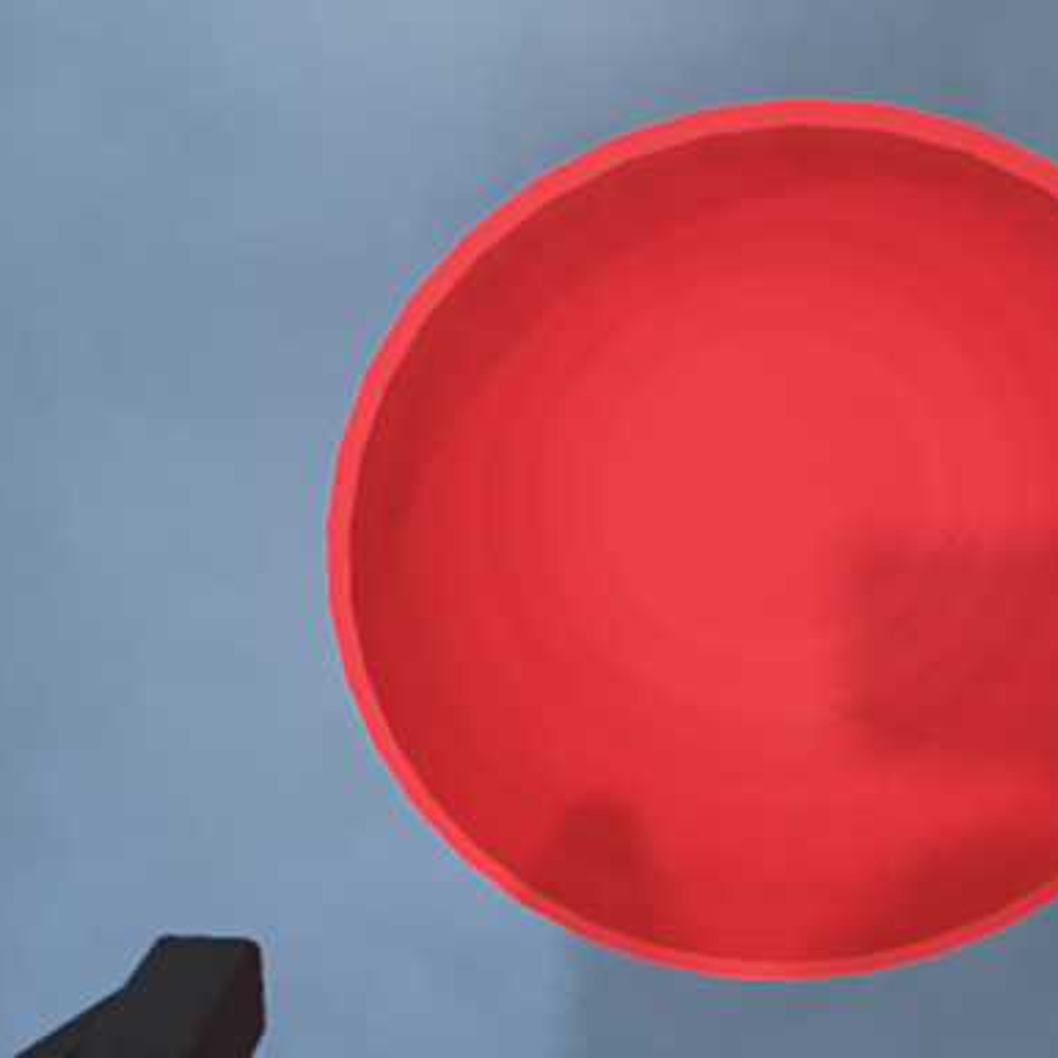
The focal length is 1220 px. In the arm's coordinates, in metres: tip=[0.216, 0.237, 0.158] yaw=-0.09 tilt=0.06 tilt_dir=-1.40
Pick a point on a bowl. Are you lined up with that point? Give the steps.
Bowl: at (794, 538)
Where the gripper would land: (736, 520)
Error right in the image ≈ 0.010 m
Error up in the image ≈ -0.003 m
Image right, in the arm's axes = (cos(yaw), sin(yaw)) = (cos(-0.09), sin(-0.09)) = (0.996, -0.090)
Image up, in the arm's axes = (-sin(yaw), cos(yaw)) = (0.090, 0.996)
Move = error right * image right + error up * image up = 0.010 * (0.996, -0.090) + (-0.003) * (0.090, 0.996) = (0.010, -0.004) m
Target = tip + move = (0.216, 0.237) + (0.010, -0.004) = (0.226, 0.233) m
Distance to move = sqrt(0.010^2 + (-0.004)^2) = 0.011 m
Lined up (within 0.02 m)? 0.011 < 0.02, so yes
